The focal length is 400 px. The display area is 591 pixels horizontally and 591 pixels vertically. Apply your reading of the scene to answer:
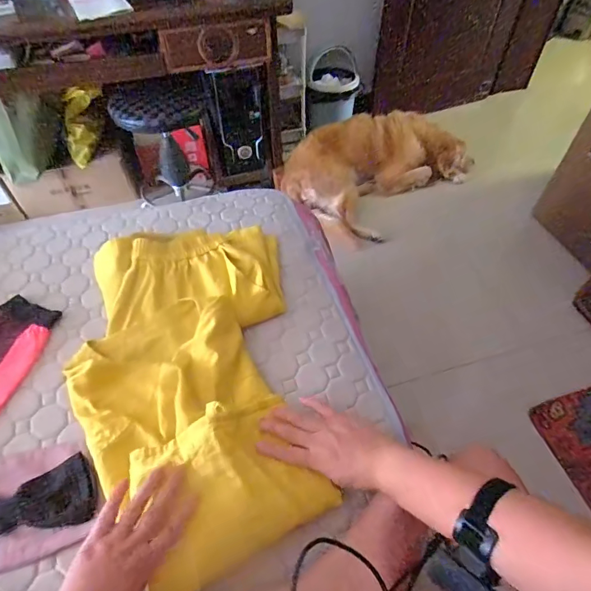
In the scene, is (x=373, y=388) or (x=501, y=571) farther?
(x=373, y=388)

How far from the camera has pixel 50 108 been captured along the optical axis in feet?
4.74

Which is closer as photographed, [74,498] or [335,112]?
[74,498]

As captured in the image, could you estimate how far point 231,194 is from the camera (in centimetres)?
90.4

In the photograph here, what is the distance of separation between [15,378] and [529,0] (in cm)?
236.2

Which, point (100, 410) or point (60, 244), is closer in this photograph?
point (100, 410)

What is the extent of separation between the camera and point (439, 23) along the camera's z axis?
5.530 feet

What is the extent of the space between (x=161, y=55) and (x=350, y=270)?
1.05 metres

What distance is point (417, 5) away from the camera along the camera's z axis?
5.618 feet

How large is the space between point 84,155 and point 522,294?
170.8 cm

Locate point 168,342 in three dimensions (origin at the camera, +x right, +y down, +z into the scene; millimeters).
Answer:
(-205, 76, 651)

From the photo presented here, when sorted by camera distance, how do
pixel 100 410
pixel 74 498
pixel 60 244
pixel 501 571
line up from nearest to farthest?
pixel 501 571, pixel 74 498, pixel 100 410, pixel 60 244

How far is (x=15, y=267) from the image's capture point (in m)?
0.75

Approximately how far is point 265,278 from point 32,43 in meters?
1.20

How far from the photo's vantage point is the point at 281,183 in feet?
5.71

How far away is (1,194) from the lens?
1.60 meters

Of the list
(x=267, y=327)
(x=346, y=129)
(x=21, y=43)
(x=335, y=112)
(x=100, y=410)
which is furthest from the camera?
(x=335, y=112)

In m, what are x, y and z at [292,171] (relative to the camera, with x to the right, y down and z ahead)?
(-0.013, -0.510, 1.660)

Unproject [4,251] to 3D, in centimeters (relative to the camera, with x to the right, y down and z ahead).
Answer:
(-56.3, -8.5, 78.3)

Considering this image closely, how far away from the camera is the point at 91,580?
0.38m

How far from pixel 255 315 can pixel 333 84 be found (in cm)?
165.0

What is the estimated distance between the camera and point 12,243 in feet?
2.62

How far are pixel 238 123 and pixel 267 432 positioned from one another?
136.8cm
